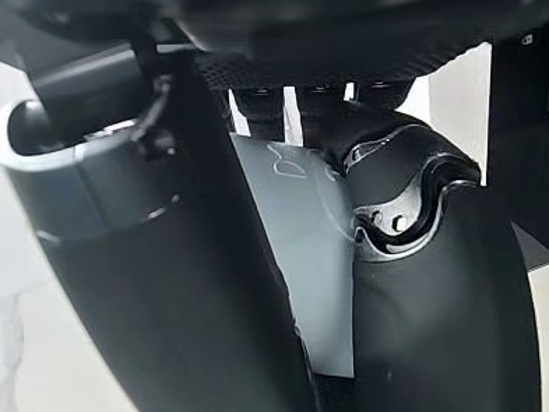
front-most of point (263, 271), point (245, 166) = point (263, 271)
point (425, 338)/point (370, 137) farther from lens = point (370, 137)
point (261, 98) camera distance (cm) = 13.7
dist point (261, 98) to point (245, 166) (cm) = 2.9
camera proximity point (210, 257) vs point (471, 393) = point (210, 257)
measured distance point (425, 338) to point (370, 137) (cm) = 5.8
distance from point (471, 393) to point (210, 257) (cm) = 7.5
